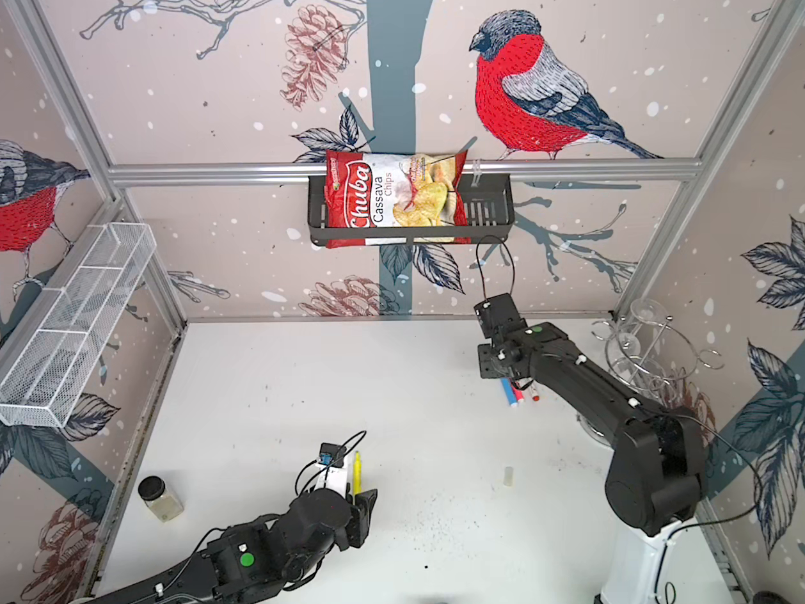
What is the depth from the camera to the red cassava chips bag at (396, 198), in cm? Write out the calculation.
True size ≈ 16.5 cm
Edge pixels: (394, 152), (398, 243)
Size in pixels = √((398 - 394)² + (243 - 152)²) = 91 px
Focal length ≈ 470 px
Depth = focal length × true size / size in pixels = 470 × 16.5 / 91 = 85.2 cm
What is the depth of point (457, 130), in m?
0.92
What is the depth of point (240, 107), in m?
0.88
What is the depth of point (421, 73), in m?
0.84
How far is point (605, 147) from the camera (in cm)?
93.2
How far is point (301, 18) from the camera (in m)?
0.78
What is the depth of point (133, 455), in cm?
103.6
